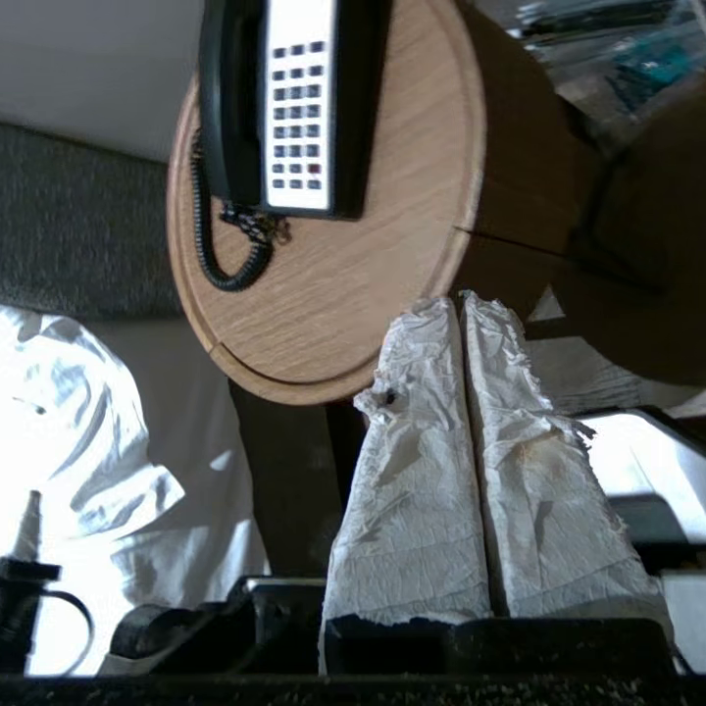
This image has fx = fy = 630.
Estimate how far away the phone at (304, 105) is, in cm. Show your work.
Real size ~ 14.5 cm
Edges: (200, 100), (376, 110)
Apparent size = sqrt((376 - 200)**2 + (110 - 100)**2) = 176 px
Depth = focal length * real size / apparent size = 630 * 14.5 / 176 = 51.9 cm
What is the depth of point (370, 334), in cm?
50.8
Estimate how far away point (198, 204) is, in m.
0.642
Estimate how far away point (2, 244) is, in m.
0.804
